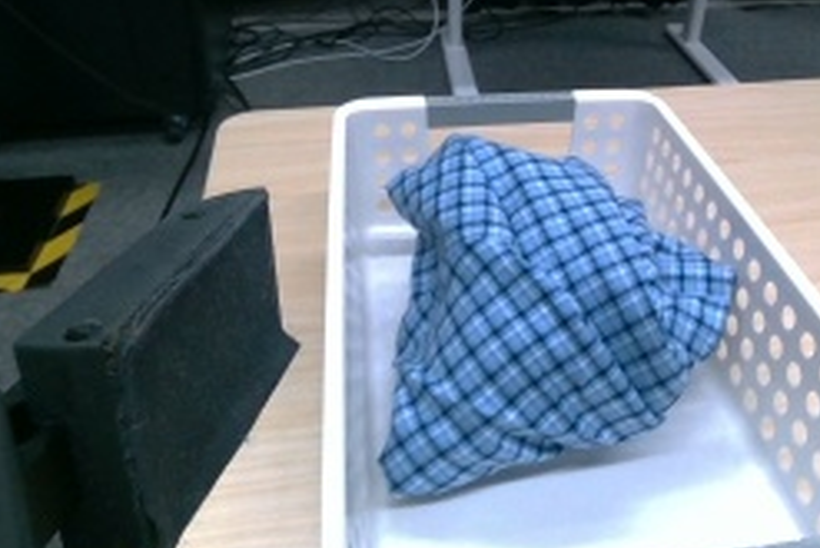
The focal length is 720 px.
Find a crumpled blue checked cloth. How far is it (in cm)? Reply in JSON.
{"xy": [549, 310], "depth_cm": 24.6}
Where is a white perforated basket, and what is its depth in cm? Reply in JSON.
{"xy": [798, 410], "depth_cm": 26.4}
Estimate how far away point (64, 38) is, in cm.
152.9
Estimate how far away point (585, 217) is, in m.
0.273
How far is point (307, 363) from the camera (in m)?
0.323
